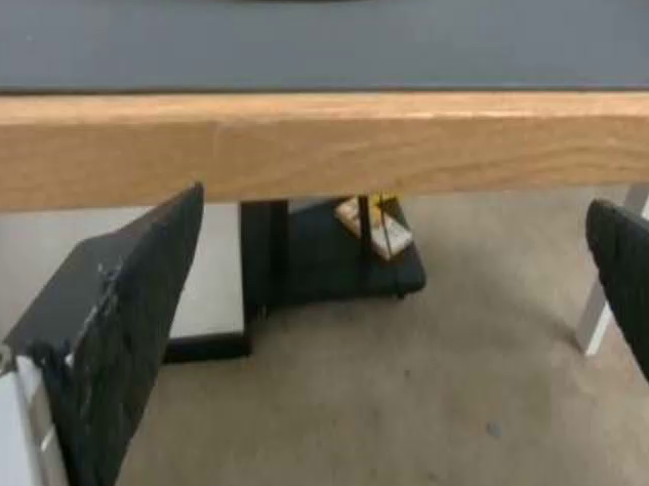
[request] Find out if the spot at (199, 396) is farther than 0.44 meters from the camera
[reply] Yes.
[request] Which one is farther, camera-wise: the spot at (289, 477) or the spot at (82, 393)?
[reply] The spot at (289, 477) is more distant.
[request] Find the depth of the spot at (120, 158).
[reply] Maybe 0.158 meters.
